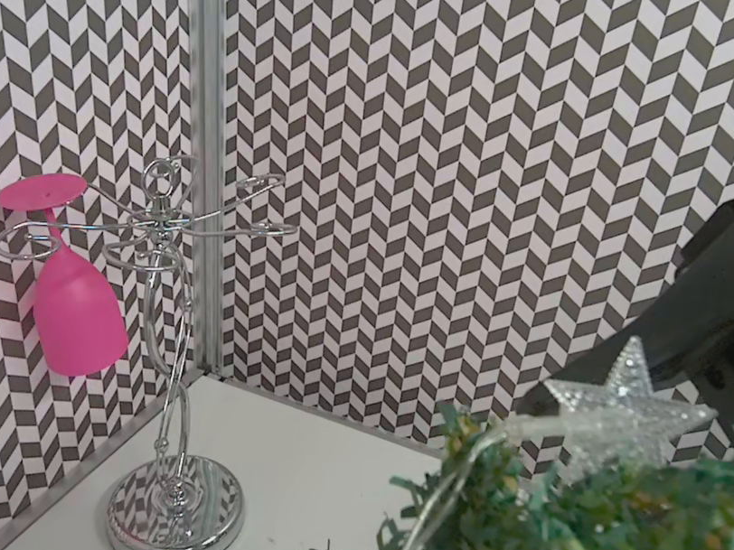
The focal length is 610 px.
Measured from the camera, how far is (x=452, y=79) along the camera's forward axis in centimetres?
70.2

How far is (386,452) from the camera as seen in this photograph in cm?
78.7

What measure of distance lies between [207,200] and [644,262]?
0.54m

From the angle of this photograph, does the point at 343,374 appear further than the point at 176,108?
Yes

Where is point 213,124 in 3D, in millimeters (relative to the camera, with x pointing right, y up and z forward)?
(-206, 187, 788)

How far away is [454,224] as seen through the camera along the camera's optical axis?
29.92 inches

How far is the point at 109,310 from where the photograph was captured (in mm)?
580

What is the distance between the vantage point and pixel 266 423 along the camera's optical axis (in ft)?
2.61

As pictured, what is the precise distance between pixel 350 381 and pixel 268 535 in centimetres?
28.8

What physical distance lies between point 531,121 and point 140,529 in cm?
58.4

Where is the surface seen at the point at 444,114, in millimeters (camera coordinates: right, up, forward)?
(85, 174, 718)

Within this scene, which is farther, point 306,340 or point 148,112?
point 306,340

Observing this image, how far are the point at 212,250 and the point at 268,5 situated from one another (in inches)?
12.77

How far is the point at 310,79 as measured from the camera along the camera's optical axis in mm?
750

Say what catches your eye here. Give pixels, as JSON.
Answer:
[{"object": "glittery star", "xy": [618, 413]}]

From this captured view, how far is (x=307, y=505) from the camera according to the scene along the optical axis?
68.0cm

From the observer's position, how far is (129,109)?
664 millimetres

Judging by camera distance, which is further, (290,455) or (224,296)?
(224,296)
